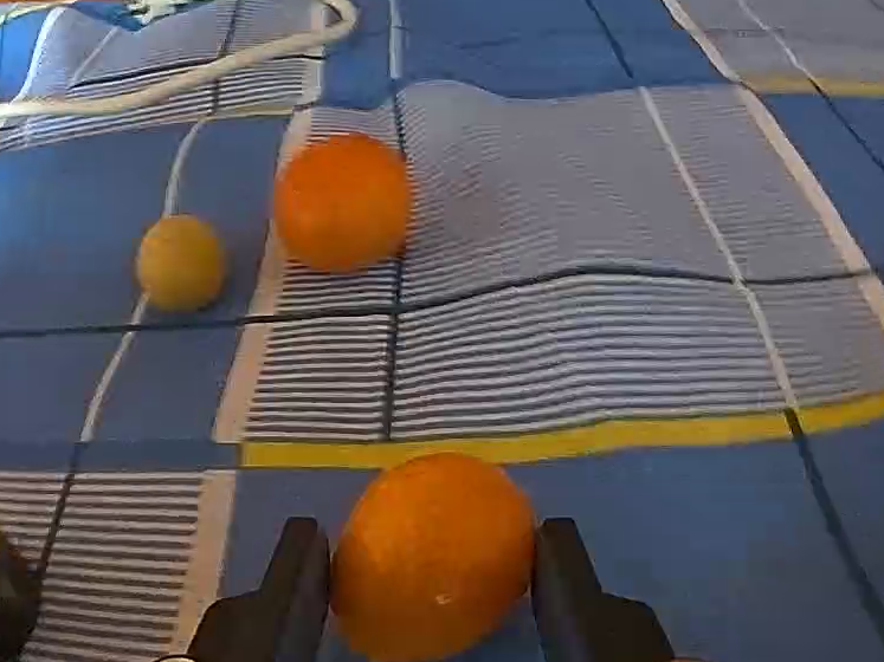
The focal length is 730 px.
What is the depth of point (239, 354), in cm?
18.7
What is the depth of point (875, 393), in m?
0.153
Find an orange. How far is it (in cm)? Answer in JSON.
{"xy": [433, 556], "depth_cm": 10.7}
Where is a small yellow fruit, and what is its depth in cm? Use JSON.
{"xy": [178, 263], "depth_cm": 19.2}
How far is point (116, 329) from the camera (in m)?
0.198
